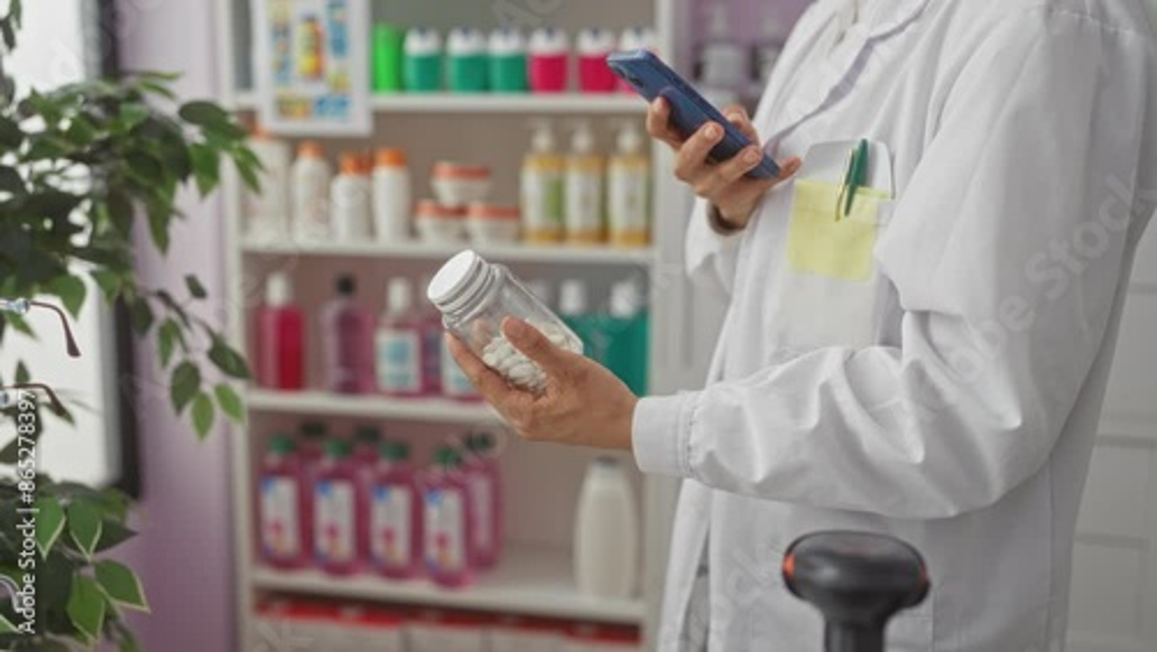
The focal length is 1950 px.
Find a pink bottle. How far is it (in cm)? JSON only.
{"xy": [447, 521], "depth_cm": 262.9}
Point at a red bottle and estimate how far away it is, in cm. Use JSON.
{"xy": [281, 338], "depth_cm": 268.4}
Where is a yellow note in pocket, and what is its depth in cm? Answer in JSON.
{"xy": [834, 234], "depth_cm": 162.9}
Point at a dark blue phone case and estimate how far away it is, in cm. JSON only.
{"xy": [683, 105], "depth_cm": 163.6}
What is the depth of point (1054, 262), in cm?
147.2
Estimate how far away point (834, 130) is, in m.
1.647
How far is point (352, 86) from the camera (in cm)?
256.6
